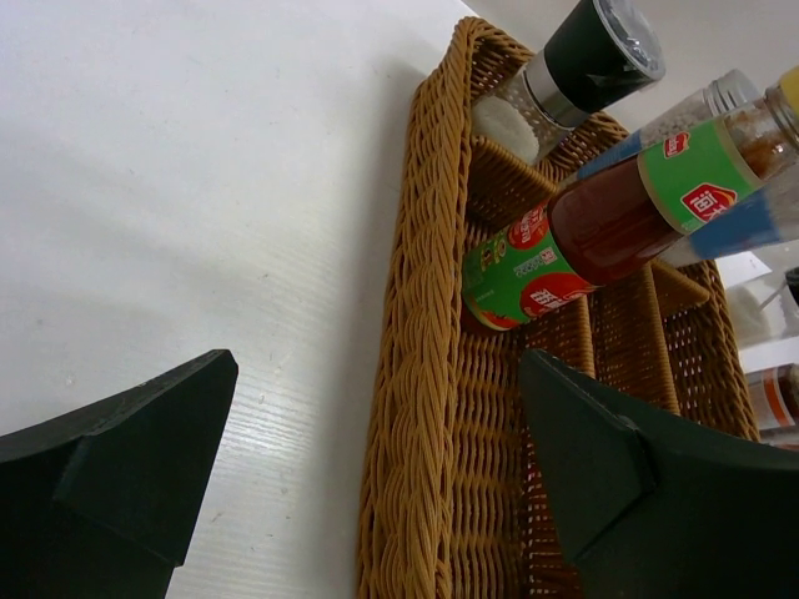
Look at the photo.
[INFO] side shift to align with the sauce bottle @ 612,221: 102 mm to the right
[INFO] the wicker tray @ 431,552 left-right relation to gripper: right
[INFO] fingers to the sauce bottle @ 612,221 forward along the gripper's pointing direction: 81 mm
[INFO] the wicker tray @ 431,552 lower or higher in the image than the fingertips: lower
